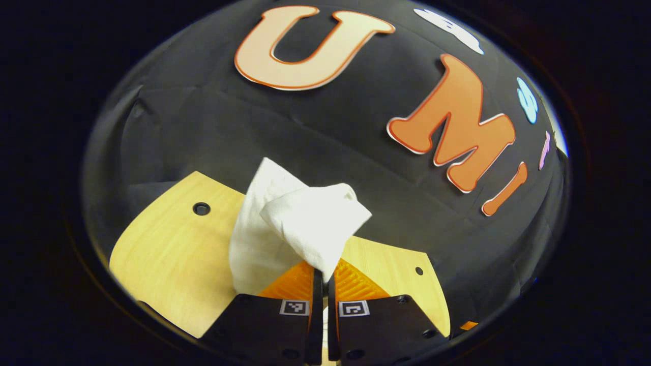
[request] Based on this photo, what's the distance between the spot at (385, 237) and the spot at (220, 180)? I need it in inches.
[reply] 26.8 in
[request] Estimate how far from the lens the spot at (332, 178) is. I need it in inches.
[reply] 18.1 in
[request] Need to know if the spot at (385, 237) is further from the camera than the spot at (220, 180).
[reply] Yes
